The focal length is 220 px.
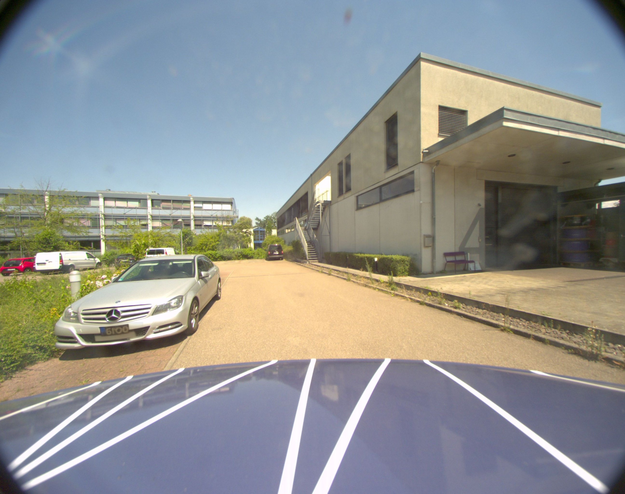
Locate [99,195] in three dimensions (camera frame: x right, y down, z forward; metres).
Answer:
(-31.30, -7.82, 32.13)

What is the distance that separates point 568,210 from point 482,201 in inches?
248

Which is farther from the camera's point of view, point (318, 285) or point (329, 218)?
point (329, 218)

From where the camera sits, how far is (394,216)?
10819mm

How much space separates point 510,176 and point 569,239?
4.54 meters

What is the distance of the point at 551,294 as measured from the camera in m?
5.99

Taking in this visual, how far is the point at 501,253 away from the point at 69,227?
145 feet

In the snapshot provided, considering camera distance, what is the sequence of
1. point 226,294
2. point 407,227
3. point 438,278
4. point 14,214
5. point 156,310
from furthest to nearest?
point 14,214 → point 407,227 → point 438,278 → point 226,294 → point 156,310

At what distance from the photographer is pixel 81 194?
31710 millimetres

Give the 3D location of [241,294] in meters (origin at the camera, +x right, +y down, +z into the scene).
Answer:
(-2.65, 1.67, 8.08)

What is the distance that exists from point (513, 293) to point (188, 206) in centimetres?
4655

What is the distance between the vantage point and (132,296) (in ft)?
12.6

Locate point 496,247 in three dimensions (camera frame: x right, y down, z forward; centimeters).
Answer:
(909, -8, 1090)

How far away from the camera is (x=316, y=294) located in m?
7.67

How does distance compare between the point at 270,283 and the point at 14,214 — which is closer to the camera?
the point at 270,283

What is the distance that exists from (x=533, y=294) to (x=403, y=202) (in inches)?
223

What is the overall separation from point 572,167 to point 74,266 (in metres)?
34.4

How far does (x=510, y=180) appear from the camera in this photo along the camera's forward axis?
34.7 ft

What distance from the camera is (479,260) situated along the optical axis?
10.1 meters

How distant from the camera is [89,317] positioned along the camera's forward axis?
315cm

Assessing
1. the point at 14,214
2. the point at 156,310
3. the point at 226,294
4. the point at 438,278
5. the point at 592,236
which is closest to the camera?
the point at 156,310

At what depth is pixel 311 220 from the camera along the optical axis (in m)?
24.8

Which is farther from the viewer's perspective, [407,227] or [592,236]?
[592,236]
